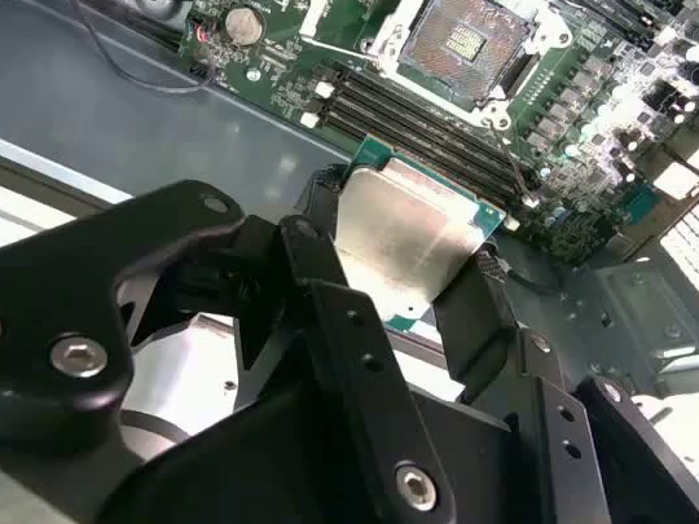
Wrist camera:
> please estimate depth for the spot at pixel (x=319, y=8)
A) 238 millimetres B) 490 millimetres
A
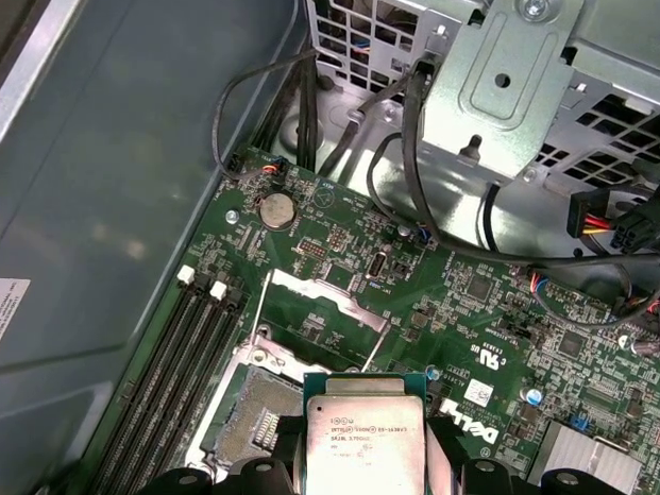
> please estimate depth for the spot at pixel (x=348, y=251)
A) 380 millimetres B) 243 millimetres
B
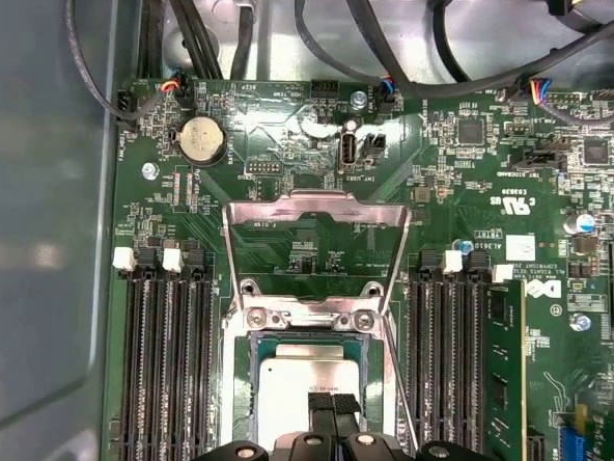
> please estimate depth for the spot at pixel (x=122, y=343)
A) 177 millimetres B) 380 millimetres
A
